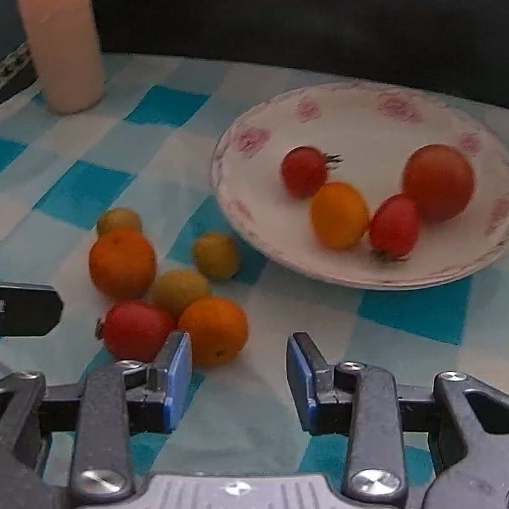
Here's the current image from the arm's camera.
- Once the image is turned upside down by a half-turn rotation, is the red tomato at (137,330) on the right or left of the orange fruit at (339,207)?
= right
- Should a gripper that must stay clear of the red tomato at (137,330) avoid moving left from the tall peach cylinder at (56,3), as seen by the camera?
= no
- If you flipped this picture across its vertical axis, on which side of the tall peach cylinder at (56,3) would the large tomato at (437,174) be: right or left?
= left
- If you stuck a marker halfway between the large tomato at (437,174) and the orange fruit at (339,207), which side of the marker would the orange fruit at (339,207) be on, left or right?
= left
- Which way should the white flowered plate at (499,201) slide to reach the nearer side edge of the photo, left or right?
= right
